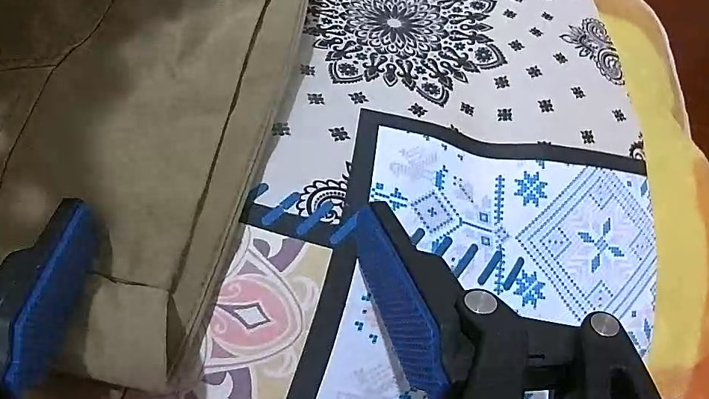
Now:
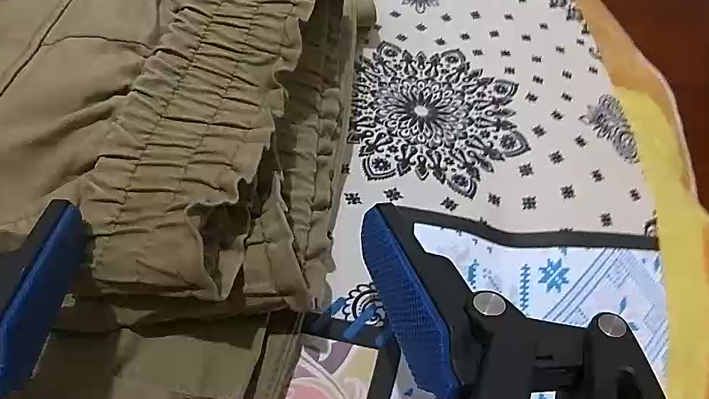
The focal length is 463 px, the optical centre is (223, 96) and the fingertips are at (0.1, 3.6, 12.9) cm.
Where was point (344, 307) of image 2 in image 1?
[298, 202]
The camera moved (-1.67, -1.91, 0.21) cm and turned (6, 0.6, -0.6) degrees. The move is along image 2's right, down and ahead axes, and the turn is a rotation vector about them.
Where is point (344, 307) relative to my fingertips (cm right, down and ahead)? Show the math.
Same point in image 1: (298, 202)
Lens distortion: too large to triangulate
Estimated depth ≈ 12.9 cm
Right of the camera ≈ 3.8 cm
Down from the camera ≈ 6.5 cm
From the fingertips = (right, down, depth) - fingertips = (3.8, 6.5, 12.9) - (0.1, 3.6, 12.9) = (3.7, 2.9, 0.0) cm
Between the fingers? no
